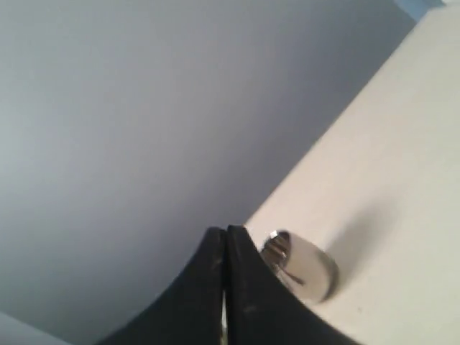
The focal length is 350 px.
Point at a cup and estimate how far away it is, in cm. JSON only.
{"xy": [305, 268], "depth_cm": 38.7}
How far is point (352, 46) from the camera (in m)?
0.864
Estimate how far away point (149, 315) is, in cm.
6.8
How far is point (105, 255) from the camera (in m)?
0.947
